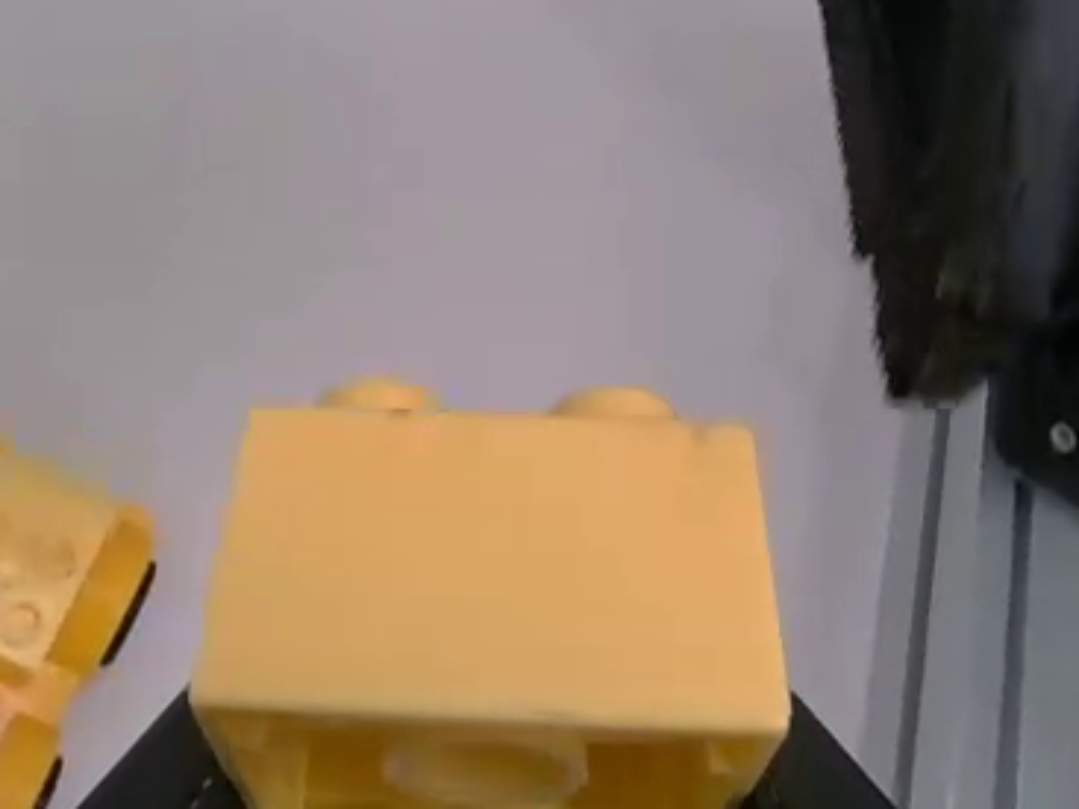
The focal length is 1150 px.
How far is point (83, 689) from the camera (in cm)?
27.6
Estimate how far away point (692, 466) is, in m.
0.069
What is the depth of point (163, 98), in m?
0.352
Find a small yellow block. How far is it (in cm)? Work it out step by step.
Location: (486, 692)
Edges: (203, 637), (782, 663)
Apparent size = √((782 − 203)² + (663 − 637)²) = 580 px
Real size ≈ 3.2 cm
Depth = focal length × real size / apparent size = 1150 × 3.2 / 580 = 6.3 cm
